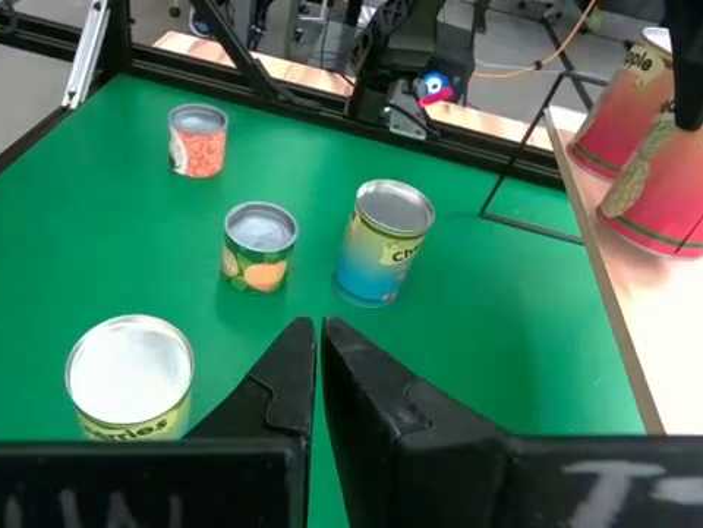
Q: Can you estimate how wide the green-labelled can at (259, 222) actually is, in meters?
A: around 0.057 meters
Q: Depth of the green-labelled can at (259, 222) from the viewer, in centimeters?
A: around 42.7 centimeters
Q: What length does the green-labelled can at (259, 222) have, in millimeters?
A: around 81 millimeters
